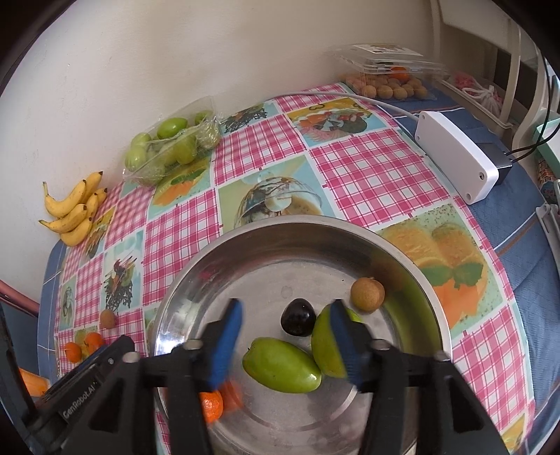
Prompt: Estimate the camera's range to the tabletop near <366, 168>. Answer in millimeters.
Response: 213

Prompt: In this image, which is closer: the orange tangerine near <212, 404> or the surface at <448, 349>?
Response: surface at <448, 349>

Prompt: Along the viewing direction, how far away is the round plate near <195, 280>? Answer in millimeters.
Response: 180

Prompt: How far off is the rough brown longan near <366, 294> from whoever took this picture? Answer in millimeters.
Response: 141

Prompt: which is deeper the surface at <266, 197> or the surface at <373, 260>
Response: surface at <266, 197>

